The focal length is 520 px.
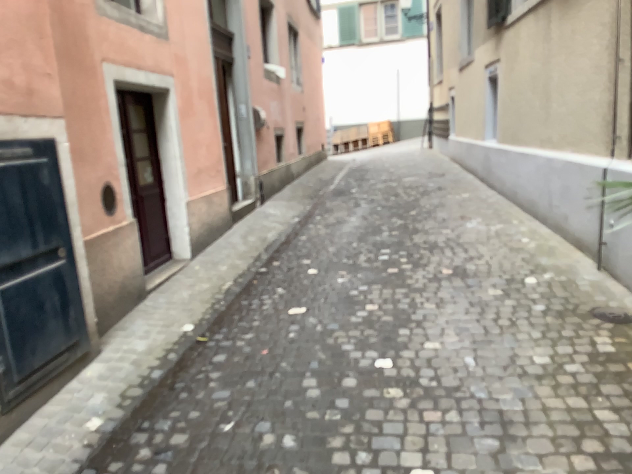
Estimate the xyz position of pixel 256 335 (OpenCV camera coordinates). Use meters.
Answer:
(-0.36, 0.66, 3.47)

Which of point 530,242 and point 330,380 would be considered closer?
point 330,380

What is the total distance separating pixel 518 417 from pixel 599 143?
8.57ft

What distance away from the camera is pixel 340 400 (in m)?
2.64

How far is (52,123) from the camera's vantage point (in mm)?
2859

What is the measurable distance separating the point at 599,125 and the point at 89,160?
375cm

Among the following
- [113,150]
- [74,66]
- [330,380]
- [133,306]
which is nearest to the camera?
[330,380]

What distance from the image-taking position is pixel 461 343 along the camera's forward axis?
3.11m

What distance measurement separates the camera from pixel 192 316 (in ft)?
12.7

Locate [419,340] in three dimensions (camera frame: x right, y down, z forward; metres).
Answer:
(0.67, 0.63, 3.19)

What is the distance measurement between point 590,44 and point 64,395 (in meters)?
4.53

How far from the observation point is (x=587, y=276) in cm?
396

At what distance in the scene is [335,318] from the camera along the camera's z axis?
143 inches

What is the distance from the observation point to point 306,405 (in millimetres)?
2625

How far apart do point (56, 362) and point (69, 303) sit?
331 mm

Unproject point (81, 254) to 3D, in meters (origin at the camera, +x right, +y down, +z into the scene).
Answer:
(-1.37, 0.10, 3.11)

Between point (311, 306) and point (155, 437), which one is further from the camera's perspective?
point (311, 306)

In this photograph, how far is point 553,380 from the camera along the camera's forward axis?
104 inches

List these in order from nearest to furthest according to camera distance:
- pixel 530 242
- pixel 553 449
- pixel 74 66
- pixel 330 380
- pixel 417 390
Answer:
1. pixel 553 449
2. pixel 417 390
3. pixel 330 380
4. pixel 74 66
5. pixel 530 242

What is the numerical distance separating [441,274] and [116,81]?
119 inches

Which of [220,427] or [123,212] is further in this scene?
[123,212]

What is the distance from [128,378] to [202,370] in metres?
0.42

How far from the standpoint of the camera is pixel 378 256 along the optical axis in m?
4.93
